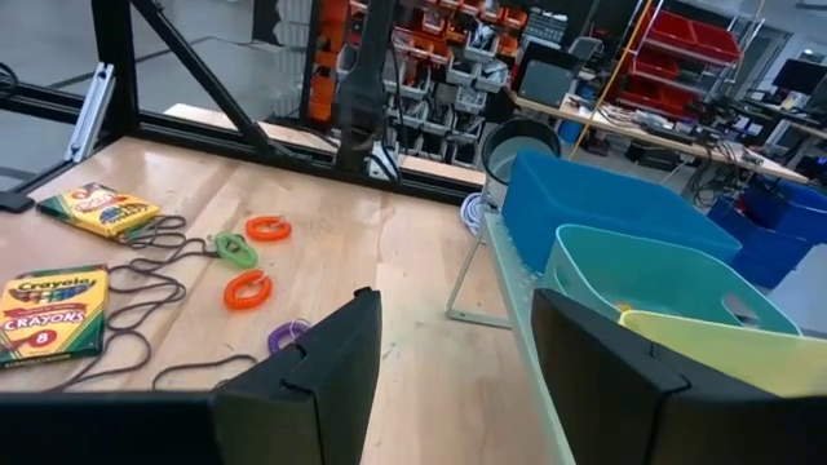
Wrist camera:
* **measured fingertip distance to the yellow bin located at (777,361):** 267 millimeters
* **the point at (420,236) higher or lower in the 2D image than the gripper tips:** higher
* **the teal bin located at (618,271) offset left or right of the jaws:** 154 millimeters right
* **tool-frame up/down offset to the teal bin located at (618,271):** 92 millimeters down
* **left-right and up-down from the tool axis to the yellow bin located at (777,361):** 214 millimeters right / 108 millimeters down
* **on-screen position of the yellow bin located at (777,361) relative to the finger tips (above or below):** below
